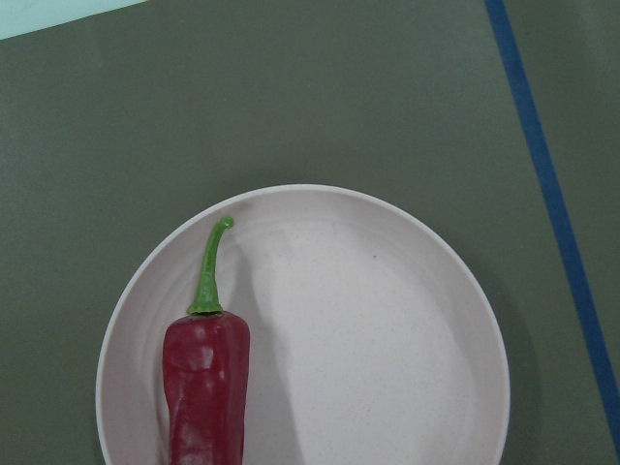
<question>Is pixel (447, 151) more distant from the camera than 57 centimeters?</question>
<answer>No.</answer>
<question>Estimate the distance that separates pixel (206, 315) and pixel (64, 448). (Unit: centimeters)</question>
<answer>Roughly 11.3 centimeters.</answer>
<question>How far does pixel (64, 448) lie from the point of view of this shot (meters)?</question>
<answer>Roughly 0.244 meters.</answer>
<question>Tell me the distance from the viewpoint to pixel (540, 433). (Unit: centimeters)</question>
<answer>Roughly 23.7 centimeters.</answer>
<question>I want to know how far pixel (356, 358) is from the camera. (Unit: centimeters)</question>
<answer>Roughly 23.9 centimeters.</answer>
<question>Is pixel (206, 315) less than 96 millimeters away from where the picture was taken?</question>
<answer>No.</answer>
